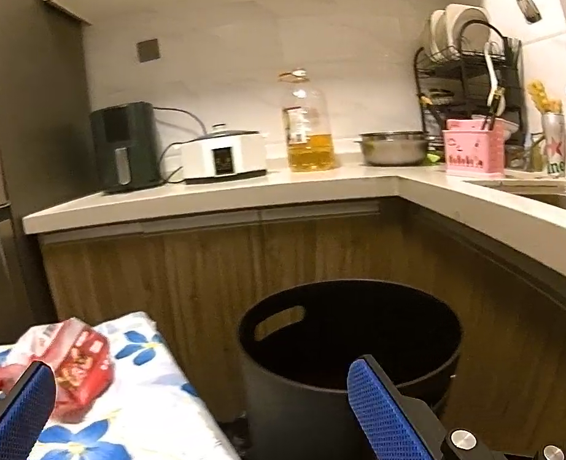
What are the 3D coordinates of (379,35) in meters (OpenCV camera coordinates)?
(0.422, -0.770, 1.326)

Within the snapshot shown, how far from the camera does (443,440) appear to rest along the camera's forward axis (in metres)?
0.073

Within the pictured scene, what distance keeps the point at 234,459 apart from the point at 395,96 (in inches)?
55.31

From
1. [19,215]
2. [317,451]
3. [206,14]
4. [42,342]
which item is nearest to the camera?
[317,451]

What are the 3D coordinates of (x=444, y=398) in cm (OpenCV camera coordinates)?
(15.0, 14.0, 28.4)

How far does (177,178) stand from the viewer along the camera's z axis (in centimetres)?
131.4

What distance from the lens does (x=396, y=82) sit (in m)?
1.367

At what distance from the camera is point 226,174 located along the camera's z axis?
3.543 feet

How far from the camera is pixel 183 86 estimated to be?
1.326 meters

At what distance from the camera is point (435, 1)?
4.237 feet

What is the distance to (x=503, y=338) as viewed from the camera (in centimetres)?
46.4

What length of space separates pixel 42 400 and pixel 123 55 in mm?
1518

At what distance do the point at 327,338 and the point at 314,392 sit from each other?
217 millimetres

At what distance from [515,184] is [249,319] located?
71.3cm

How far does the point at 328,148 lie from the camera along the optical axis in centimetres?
119.5

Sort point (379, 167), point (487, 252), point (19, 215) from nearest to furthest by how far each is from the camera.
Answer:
point (487, 252) < point (19, 215) < point (379, 167)

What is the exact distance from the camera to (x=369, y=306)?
44.7 cm

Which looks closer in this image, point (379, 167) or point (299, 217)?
point (299, 217)

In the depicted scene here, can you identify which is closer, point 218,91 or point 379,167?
point 379,167

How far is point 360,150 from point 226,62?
0.605 m

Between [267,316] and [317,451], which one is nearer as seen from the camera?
[317,451]

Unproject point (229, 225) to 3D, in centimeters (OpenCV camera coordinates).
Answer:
(-12.6, -1.1, 88.8)

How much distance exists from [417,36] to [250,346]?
145.6 cm
